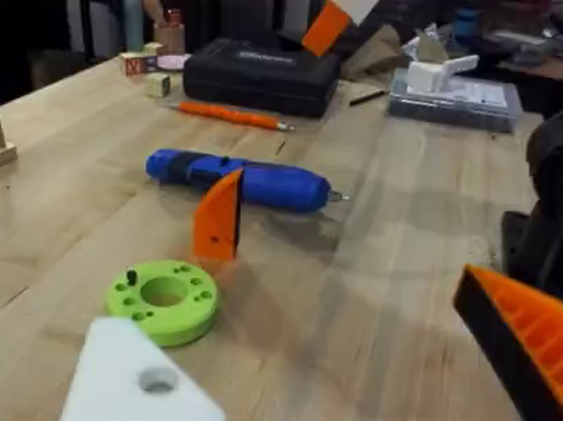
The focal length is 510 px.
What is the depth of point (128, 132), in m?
0.706
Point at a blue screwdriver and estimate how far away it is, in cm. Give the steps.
Pixel: (282, 186)
Opposite edges: (150, 157), (343, 199)
Span in pixels = sqrt((343 - 150)**2 + (199 - 157)**2) = 198 px
True span ~ 22.5 cm
Distance = focal length * true span / span in pixels = 510 * 22.5 / 198 = 58.0 cm
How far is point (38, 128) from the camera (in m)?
0.704
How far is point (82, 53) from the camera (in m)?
2.524
